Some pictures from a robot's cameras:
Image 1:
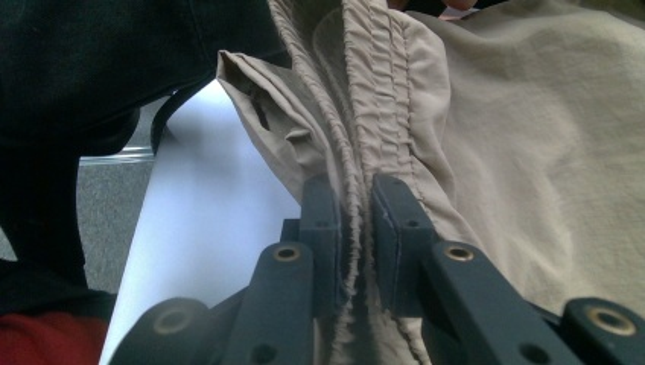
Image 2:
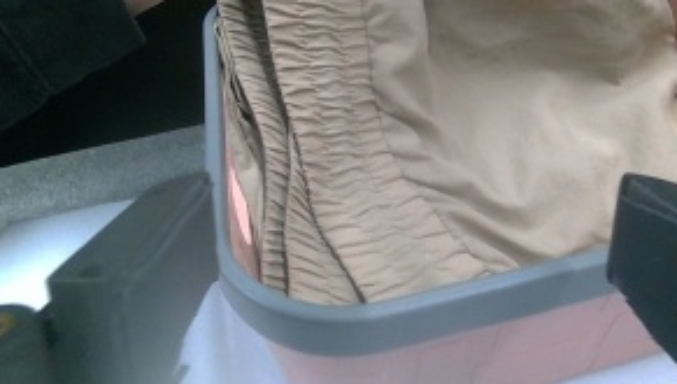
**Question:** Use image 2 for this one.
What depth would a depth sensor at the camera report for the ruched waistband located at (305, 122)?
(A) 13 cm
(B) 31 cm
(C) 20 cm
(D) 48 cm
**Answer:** C

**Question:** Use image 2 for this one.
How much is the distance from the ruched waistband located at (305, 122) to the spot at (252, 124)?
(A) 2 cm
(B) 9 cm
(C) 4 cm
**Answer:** A

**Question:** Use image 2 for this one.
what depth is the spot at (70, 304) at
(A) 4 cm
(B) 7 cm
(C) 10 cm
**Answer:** B

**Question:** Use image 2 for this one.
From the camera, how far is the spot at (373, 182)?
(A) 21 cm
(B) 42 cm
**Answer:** A

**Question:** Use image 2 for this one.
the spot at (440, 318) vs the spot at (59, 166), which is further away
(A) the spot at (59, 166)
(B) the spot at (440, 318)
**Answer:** A

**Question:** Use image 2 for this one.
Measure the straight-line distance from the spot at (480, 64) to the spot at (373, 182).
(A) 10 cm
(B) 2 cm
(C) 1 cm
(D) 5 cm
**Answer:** A

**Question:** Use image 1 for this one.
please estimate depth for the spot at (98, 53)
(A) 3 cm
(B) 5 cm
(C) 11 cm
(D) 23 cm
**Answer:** D

